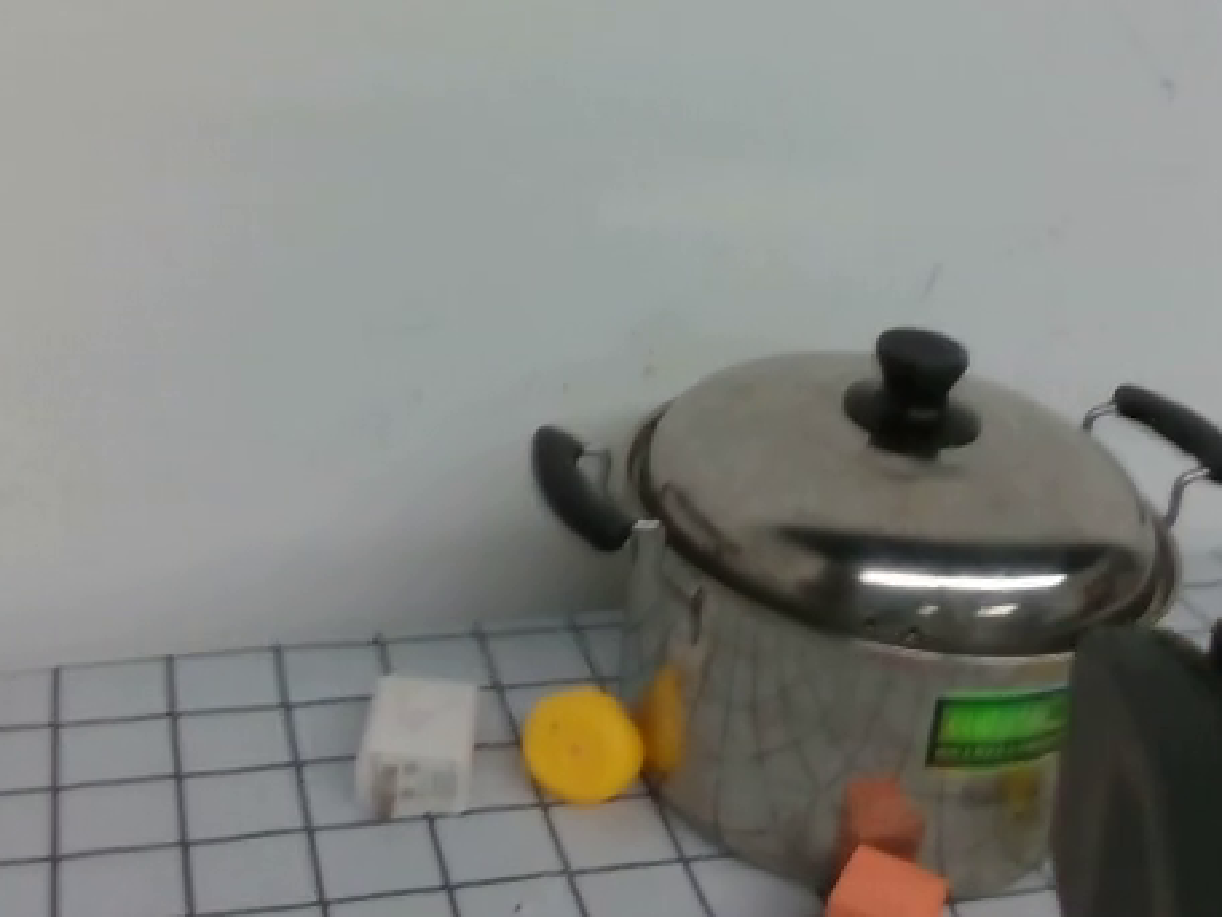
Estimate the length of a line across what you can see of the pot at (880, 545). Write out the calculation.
Real size ≈ 21.8 cm
Edges: (694, 825), (953, 343)
Size in pixels = √((953 - 694)² + (825 - 343)²) = 547 px
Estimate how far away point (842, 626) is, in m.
0.578
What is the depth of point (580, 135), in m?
0.705
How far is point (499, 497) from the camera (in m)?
0.764
